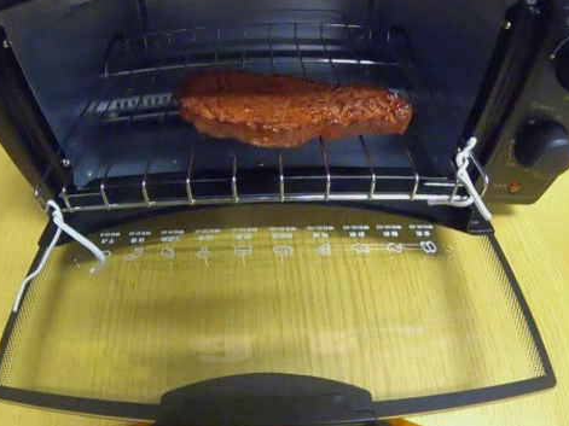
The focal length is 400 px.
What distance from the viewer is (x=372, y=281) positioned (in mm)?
207

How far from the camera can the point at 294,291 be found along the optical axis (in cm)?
20.4

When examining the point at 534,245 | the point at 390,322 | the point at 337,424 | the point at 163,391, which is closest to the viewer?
the point at 337,424

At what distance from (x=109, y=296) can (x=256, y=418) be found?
0.394 ft

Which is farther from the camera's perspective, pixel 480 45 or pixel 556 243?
pixel 556 243

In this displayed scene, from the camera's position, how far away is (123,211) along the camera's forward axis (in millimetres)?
216

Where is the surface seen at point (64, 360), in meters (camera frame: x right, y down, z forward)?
(-0.118, 0.086, 0.173)

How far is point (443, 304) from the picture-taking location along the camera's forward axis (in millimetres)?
197

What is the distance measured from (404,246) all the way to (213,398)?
145 millimetres

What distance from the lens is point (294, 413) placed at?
132 millimetres

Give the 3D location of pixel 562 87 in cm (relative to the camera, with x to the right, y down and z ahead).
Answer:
(14.0, -7.9, 15.4)

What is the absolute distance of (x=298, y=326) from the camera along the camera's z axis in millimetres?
190

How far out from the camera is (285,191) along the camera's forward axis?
0.212 metres

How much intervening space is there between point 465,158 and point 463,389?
14.0cm

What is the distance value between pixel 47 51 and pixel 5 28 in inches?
1.92

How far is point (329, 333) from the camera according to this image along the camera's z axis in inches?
7.34

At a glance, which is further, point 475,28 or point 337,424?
point 475,28

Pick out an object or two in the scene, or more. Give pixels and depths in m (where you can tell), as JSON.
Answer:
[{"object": "wire rack", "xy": [158, 174]}, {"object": "black toaster oven", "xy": [543, 77], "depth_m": 0.153}]
